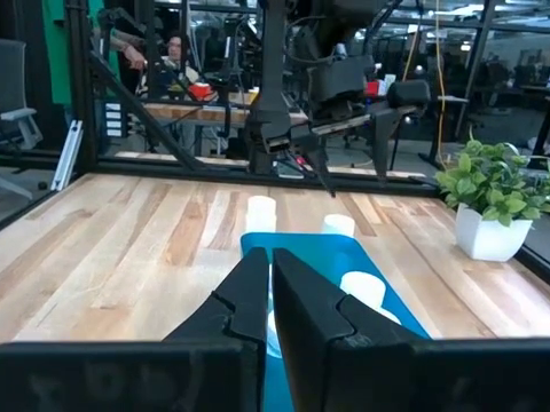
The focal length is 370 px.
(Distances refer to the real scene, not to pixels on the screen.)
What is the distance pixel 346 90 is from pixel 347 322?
34.7cm

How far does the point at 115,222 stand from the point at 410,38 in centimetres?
443.4

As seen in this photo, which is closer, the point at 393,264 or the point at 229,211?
the point at 393,264

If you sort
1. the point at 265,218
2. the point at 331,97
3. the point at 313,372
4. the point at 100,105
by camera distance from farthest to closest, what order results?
1. the point at 100,105
2. the point at 265,218
3. the point at 331,97
4. the point at 313,372

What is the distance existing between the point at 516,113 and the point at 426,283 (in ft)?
14.971

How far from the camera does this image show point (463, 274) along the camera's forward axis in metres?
0.503

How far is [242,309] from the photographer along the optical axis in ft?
0.223

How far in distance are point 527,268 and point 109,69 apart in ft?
2.495

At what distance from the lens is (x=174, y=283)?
1.359 feet

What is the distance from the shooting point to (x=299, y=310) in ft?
0.245

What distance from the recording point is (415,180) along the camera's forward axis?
838mm

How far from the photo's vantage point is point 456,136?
451.4 cm

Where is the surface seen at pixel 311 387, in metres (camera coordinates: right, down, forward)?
(0.007, 0.034, 0.070)

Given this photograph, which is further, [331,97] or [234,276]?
[331,97]

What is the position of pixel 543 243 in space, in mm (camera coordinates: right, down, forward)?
(1984, 276, 2923)

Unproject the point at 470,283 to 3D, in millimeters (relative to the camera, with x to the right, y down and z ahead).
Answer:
(241, 96, 483)

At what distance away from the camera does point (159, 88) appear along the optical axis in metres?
1.861

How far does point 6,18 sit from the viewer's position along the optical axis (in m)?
2.696

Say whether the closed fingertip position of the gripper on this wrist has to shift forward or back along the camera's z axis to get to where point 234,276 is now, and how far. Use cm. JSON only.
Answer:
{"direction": "back", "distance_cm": 2.5}

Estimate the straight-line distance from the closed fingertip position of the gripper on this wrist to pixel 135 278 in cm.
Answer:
34.8

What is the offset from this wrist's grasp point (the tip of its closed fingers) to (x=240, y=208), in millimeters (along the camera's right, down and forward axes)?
(-62, -14, 531)

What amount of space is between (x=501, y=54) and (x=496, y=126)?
763mm

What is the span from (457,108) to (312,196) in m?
4.358

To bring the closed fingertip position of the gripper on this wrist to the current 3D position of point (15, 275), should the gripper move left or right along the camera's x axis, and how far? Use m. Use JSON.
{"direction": "left", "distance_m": 0.289}

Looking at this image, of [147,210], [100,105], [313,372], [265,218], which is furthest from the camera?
[100,105]

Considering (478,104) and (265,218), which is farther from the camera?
(478,104)

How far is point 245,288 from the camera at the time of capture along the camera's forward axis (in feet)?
0.254
